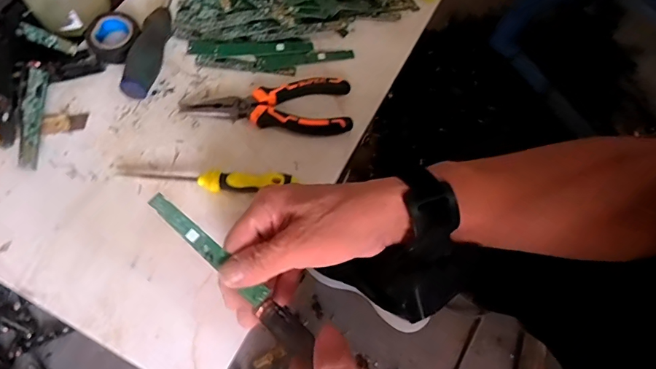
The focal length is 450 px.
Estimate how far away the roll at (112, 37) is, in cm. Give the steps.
Opposite edges: (124, 13), (99, 60)
Actual size across the line of sight ≈ 5.4 cm
Size in the image = √((124 - 99)² + (60 - 13)²) = 53 px
Depth = focal length × actual size / size in the image = 450 × 5.4 / 53 = 45.8 cm
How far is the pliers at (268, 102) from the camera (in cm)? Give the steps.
Opposite edges: (179, 107), (348, 92)
Actual size across the line of sight ≈ 16.3 cm
Size in the image = √((348 - 179)² + (107 - 92)²) = 170 px
Depth = focal length × actual size / size in the image = 450 × 16.3 / 170 = 43.1 cm
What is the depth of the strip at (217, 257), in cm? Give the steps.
Opposite edges: (152, 197), (264, 300)
Actual size across the line of sight ≈ 10.0 cm
Size in the image = √((264 - 152)² + (300 - 197)²) = 152 px
Depth = focal length × actual size / size in the image = 450 × 10.0 / 152 = 29.6 cm
